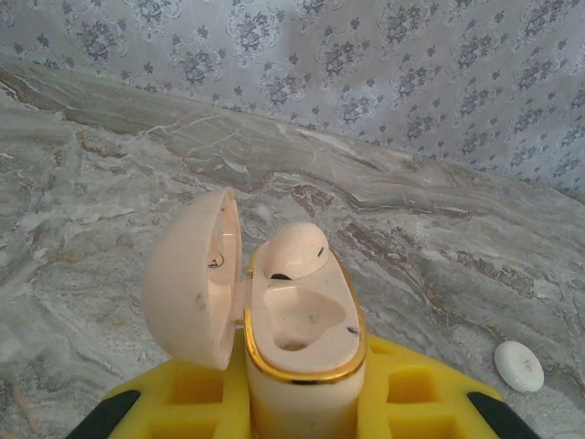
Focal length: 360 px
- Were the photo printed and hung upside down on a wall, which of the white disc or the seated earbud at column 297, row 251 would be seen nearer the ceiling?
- the white disc
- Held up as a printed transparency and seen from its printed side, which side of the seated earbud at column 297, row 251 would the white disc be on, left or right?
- right
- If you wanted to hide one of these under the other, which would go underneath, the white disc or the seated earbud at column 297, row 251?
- the seated earbud
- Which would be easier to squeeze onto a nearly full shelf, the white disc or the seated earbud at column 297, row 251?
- the seated earbud
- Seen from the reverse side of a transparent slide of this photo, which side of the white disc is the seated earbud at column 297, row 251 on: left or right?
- right
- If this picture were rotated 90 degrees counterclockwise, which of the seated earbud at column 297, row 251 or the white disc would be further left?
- the seated earbud
